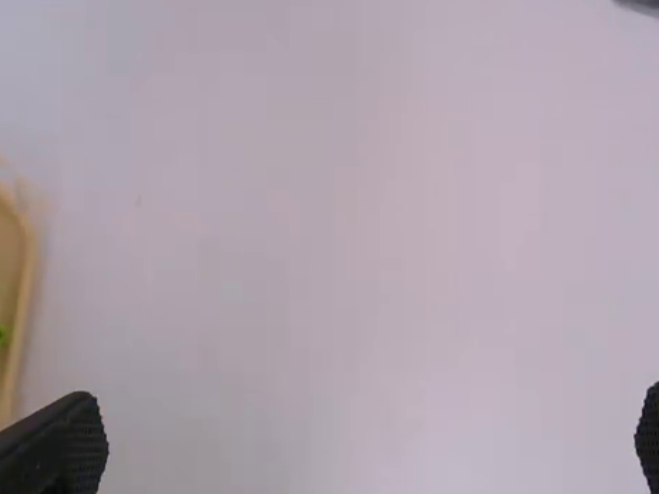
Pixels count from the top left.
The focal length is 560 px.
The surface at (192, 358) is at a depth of 237 millimeters.
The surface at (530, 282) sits 287 millimeters from the camera.
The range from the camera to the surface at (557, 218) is 303 millimeters.
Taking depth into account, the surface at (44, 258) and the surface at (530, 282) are 228 millimeters apart.
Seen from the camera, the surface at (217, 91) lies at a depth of 277 millimeters.
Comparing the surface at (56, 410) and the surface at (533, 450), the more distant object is the surface at (533, 450).
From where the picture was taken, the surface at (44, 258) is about 235 millimeters away.
